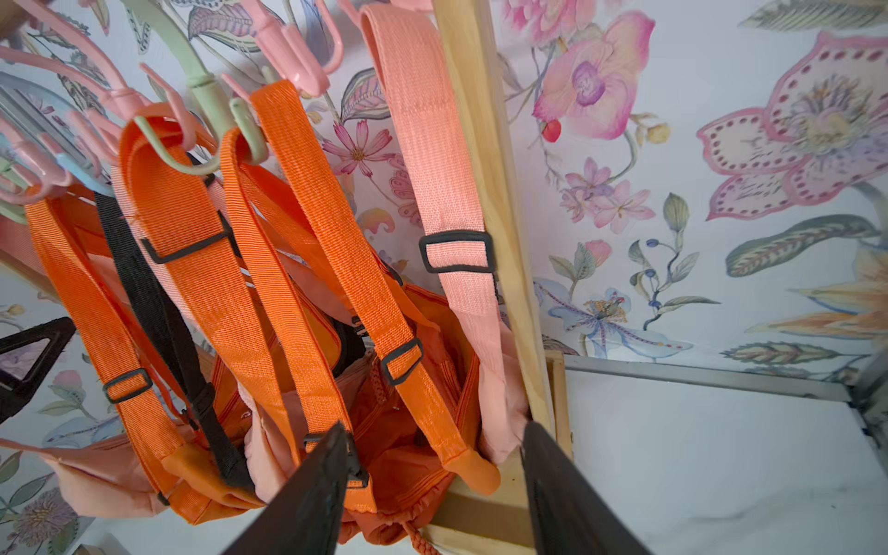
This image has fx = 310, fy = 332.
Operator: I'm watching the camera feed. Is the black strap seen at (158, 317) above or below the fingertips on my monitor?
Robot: above
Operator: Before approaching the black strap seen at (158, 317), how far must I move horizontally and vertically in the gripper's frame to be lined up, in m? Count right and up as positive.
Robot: (-0.249, -0.075)
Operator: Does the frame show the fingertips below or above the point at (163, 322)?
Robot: below
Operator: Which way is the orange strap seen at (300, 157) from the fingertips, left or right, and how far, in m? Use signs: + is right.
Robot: -0.077
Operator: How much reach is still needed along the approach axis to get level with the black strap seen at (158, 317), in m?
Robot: 0.166
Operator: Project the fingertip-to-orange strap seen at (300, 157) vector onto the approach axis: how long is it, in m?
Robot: 0.120
